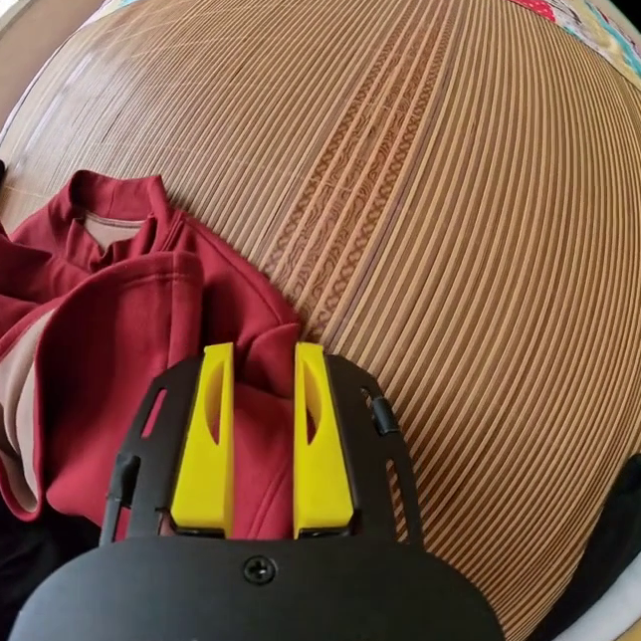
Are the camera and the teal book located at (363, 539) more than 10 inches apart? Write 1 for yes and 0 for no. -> teal book not found
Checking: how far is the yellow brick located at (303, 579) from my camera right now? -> yellow brick not found
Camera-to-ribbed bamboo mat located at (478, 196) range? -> around 6.2 inches
